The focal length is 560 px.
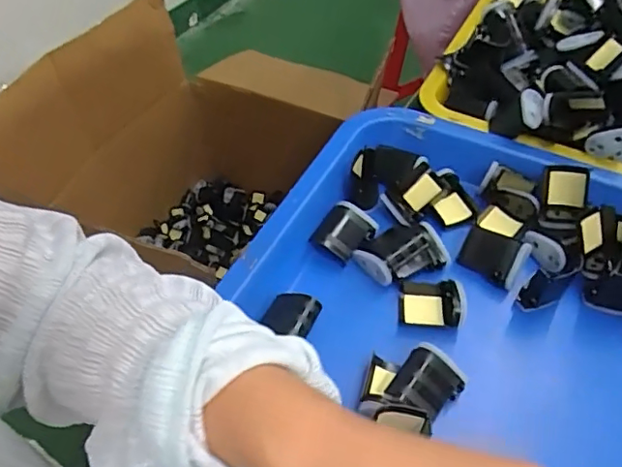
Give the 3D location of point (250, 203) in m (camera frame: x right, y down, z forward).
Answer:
(-0.137, -0.067, 1.268)

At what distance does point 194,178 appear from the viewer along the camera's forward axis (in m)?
1.283

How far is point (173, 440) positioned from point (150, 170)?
1.109 meters

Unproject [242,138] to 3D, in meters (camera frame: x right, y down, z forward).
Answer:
(-0.144, -0.202, 1.187)

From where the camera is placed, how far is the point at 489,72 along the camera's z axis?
0.464 metres

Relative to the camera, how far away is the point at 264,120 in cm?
112.7

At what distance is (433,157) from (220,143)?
847 mm

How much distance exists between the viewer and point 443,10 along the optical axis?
0.988m

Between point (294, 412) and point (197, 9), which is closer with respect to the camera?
point (294, 412)

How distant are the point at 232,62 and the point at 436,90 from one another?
3.228ft

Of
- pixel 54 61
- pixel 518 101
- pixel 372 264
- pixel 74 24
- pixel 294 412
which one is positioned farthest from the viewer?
pixel 74 24

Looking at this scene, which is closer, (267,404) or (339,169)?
(267,404)

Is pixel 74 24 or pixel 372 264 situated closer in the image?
pixel 372 264

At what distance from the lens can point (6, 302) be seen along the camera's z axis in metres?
0.263

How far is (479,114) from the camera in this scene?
45.3cm

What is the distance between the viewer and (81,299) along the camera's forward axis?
0.889 feet

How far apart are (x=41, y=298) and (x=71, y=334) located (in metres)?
0.024

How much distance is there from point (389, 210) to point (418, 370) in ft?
0.442

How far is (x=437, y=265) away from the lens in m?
0.377

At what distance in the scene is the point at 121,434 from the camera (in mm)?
251

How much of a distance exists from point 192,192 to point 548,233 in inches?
39.44

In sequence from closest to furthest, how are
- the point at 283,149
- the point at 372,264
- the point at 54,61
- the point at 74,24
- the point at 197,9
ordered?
the point at 372,264 < the point at 54,61 < the point at 283,149 < the point at 74,24 < the point at 197,9

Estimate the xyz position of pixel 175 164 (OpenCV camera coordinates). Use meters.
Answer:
(-0.306, -0.157, 1.280)
